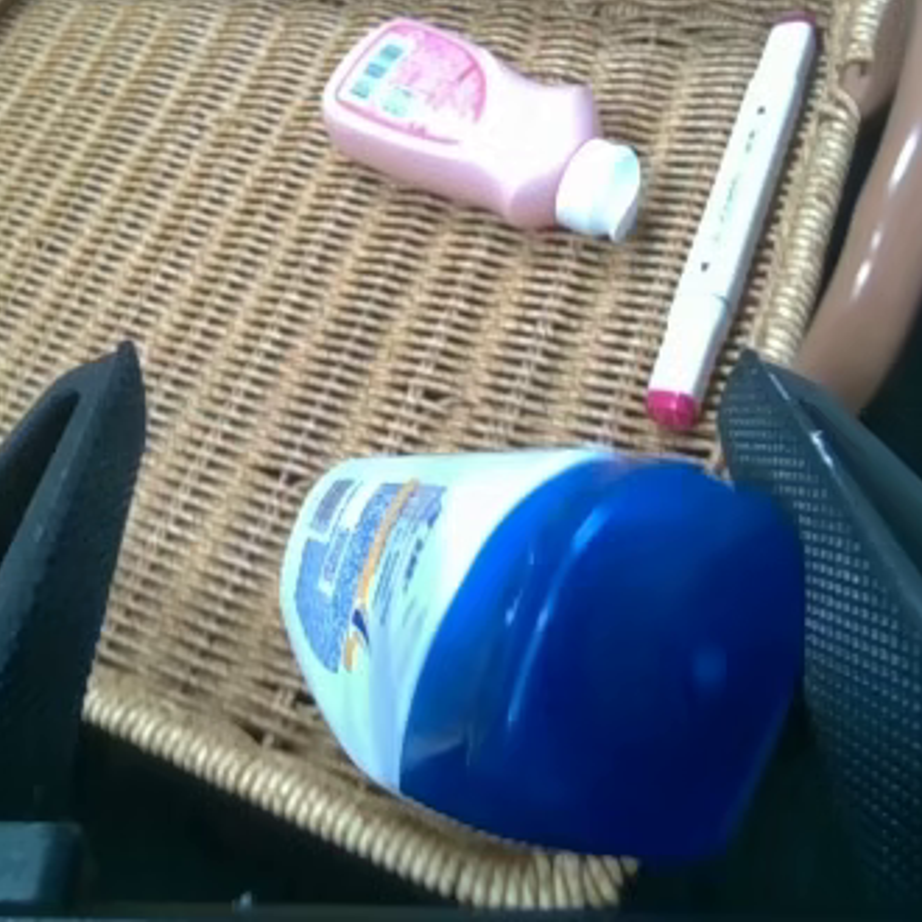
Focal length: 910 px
[request] Confirm or deny: the pink bottle seen at (x=470, y=143) is wider than 4 inches. Answer yes or no.
[reply] No.
[request] How far is the pink bottle seen at (x=470, y=143) from where the picture was taken?
[reply] About 11.2 inches.
